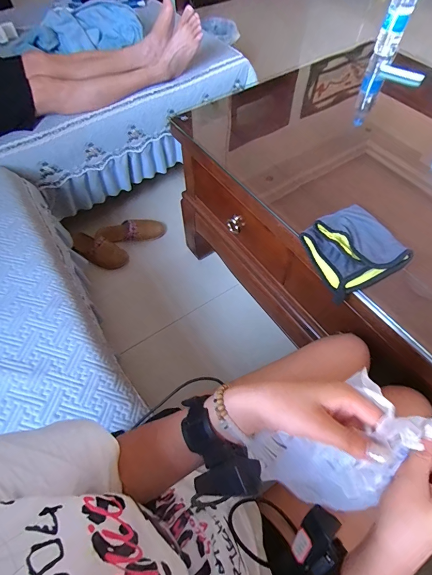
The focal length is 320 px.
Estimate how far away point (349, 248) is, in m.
0.557
